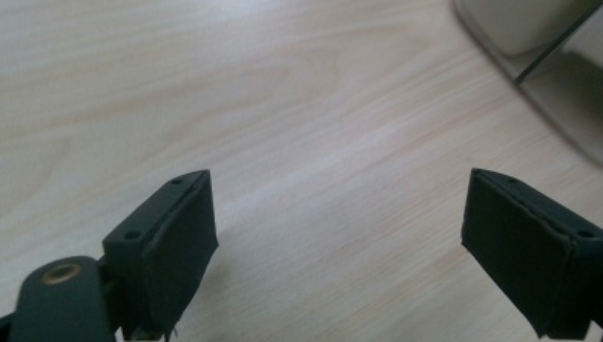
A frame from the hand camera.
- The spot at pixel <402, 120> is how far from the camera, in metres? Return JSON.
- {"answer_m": 0.156}
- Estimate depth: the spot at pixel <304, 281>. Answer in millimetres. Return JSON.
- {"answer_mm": 120}
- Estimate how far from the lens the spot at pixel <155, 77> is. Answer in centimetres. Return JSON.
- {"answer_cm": 14.8}
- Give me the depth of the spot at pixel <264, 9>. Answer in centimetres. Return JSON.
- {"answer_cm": 17.5}
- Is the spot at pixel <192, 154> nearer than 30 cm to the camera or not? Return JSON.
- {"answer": true}
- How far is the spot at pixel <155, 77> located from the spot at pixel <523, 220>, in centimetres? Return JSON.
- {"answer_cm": 14.6}
